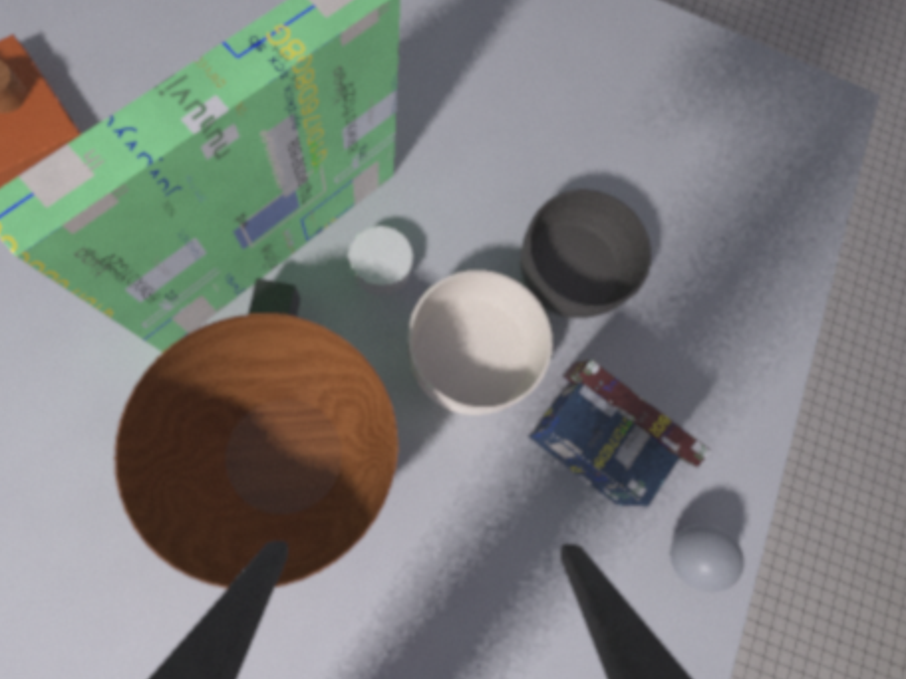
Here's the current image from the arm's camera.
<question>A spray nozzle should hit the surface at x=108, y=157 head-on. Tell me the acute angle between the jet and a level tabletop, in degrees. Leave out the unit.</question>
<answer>90</answer>
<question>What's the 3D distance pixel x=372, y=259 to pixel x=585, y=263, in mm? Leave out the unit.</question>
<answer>196</answer>
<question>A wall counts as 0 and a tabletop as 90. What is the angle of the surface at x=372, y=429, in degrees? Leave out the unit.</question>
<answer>28</answer>
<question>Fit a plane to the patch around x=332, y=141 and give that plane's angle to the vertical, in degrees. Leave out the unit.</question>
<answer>0</answer>
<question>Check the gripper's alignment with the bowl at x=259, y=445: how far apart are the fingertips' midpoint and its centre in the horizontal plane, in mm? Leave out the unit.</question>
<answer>96</answer>
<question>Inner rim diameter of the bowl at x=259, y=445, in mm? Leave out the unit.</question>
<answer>177</answer>
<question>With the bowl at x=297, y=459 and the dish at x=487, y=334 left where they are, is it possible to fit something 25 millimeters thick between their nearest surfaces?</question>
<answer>Yep</answer>
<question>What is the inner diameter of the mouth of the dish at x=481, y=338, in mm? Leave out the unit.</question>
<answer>110</answer>
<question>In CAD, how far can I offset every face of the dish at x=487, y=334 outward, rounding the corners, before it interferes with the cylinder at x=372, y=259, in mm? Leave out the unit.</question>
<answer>29</answer>
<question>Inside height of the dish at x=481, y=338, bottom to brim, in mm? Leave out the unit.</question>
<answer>47</answer>
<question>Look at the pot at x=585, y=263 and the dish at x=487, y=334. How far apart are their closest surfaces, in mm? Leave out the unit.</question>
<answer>14</answer>
